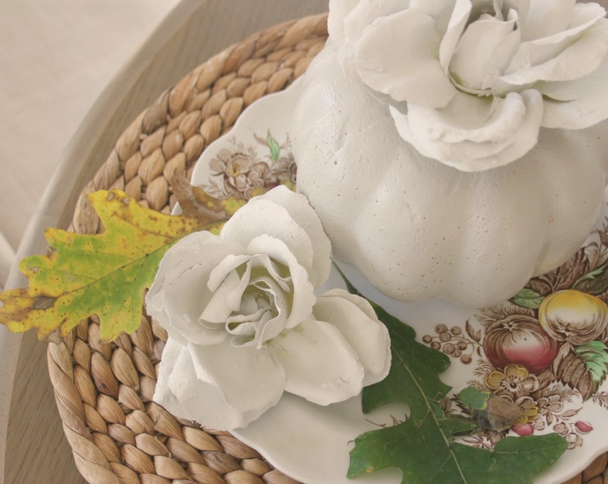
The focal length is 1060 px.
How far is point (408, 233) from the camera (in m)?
0.402
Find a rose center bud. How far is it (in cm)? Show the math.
Pixel: (261, 302)
Opposite edges: (248, 345), (272, 260)
Apparent span = √((272 − 248)² + (345 − 260)²) = 88 px
Physical span ≈ 3.3 cm
Distance from the camera = focal length × physical span / apparent span = 1060 × 3.3 / 88 = 39.8 cm
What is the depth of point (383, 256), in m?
0.413
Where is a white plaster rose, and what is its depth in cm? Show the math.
Pixel: (260, 319)
Opposite edges: (166, 330), (367, 303)
Apparent span = √((367 − 166)² + (330 − 303)²) = 203 px
Physical span ≈ 7.8 cm
Distance from the camera = focal length × physical span / apparent span = 1060 × 7.8 / 203 = 40.7 cm
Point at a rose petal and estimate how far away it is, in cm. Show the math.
Pixel: (471, 149)
Opposite edges: (404, 138), (536, 135)
Apparent span = √((536 − 404)² + (138 − 135)²) = 132 px
Physical span ≈ 4.6 cm
Distance from the camera = focal length × physical span / apparent span = 1060 × 4.6 / 132 = 36.9 cm
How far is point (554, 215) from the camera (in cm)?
41.2
